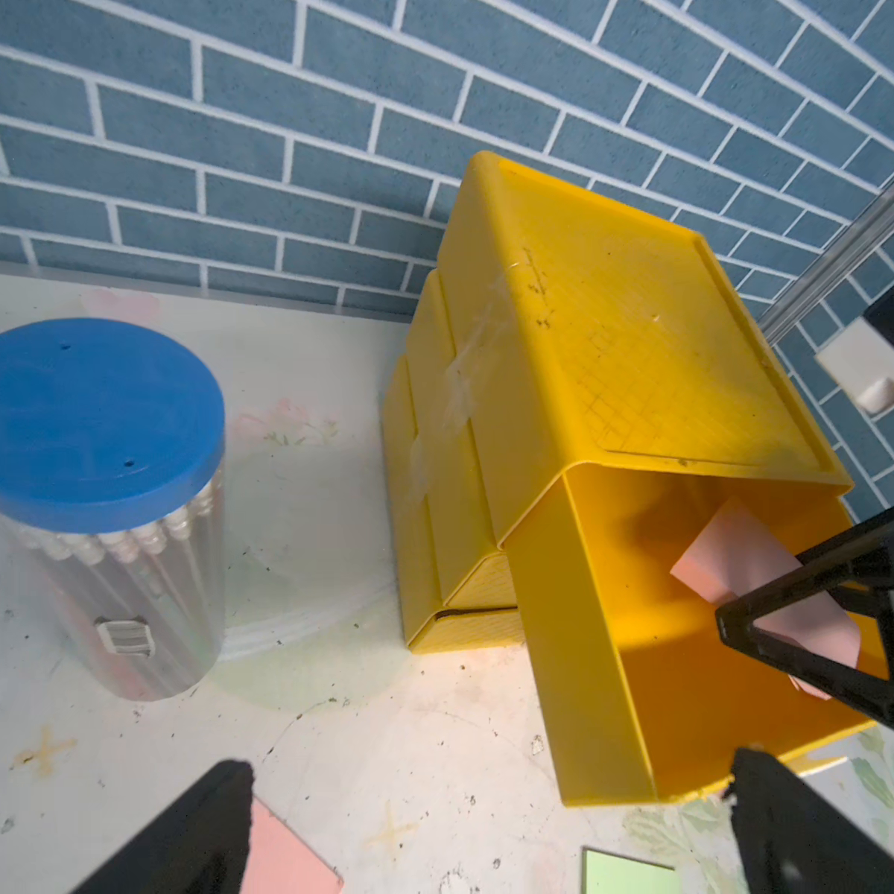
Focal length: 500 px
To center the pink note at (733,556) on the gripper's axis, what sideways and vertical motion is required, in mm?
right 105 and down 38

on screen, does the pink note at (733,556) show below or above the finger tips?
above

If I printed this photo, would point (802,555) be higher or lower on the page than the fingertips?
higher

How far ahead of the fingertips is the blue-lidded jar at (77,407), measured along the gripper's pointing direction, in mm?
77

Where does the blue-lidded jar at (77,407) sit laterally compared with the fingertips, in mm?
left 121

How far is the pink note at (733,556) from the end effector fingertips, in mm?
161

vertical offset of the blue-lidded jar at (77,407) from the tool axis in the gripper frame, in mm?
up 40

